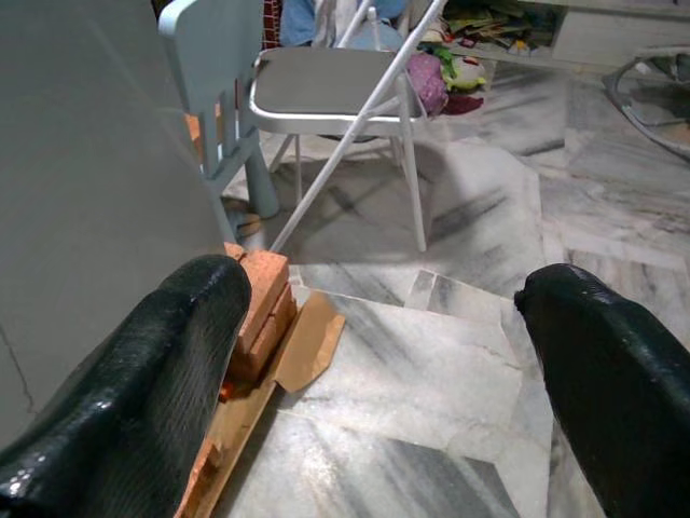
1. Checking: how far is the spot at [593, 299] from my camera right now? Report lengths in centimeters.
7.8 centimeters
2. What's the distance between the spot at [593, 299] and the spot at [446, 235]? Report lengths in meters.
1.180 meters
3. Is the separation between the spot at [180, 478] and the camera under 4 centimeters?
no
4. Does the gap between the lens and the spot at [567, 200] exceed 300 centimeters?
no
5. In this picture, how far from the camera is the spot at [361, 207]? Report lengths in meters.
1.311 meters
